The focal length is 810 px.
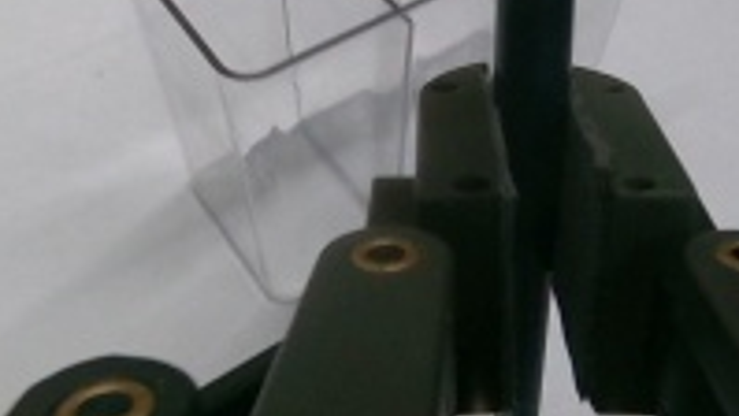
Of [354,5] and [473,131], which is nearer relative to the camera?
[473,131]

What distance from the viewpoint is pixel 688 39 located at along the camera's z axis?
1.032 feet

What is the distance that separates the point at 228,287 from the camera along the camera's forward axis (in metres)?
0.253

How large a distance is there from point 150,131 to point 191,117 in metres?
0.080

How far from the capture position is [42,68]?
0.301 metres

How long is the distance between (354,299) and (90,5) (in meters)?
0.277

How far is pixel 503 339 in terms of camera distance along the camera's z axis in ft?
0.291

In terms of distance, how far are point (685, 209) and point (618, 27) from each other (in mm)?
254

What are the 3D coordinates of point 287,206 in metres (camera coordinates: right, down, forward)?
(-0.020, 0.000, 0.209)

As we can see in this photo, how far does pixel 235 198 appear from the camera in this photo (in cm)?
21.3

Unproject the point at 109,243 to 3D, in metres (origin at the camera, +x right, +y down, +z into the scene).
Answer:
(-0.079, 0.011, 0.262)

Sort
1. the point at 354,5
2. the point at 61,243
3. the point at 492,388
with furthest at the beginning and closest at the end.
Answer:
the point at 61,243 → the point at 354,5 → the point at 492,388

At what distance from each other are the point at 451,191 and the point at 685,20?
0.901 feet

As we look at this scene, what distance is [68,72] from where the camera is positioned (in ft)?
0.985

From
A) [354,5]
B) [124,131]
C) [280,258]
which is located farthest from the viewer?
[124,131]

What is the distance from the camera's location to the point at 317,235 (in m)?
0.231

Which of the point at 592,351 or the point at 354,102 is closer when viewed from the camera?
the point at 592,351

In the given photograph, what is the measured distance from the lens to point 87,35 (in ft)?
1.017

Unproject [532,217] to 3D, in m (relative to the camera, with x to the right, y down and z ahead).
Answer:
(0.022, 0.001, 0.105)

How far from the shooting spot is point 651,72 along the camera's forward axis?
30.4 centimetres

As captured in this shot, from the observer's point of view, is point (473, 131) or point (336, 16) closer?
point (473, 131)

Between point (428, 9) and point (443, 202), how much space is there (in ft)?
0.335
